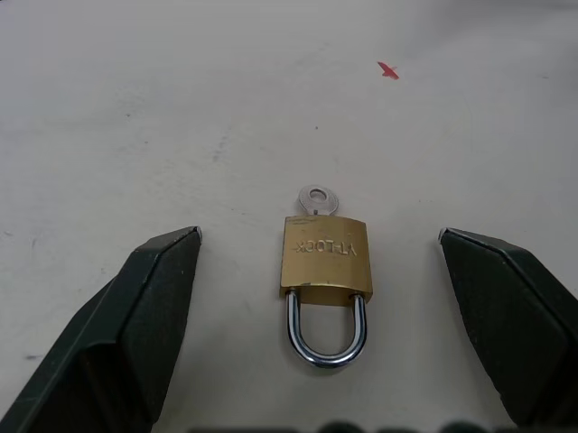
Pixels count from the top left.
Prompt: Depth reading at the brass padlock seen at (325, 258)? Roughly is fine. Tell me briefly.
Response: Looks like 0.09 m.

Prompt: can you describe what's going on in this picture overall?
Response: a small gold-coloured padlock with a key in it lies on a pale, slightly scuffed surface, with its loop pointing toward the bottom of the photo. two dark gripper fingers sit on either side of it, not touching it. there's also a little red mark or scrap farther back.

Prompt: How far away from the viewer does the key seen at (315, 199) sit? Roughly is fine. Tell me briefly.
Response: Approximately 0.11 m.

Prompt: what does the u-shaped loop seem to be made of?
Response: it looks like shiny, silvery metal, probably steel.

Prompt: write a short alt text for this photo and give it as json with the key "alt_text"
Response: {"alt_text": "a small padlock with a key in it on a pale surface between two dark gripper fingers"}

